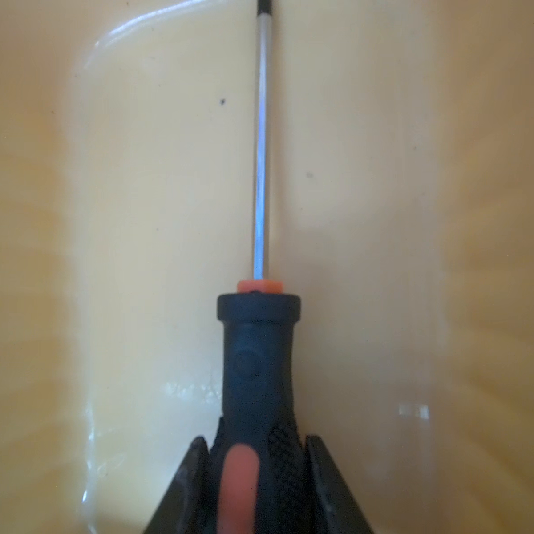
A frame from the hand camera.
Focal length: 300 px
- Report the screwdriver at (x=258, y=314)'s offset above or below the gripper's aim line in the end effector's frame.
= 1.7 inches up.
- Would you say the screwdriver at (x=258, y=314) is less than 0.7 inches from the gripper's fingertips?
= No.
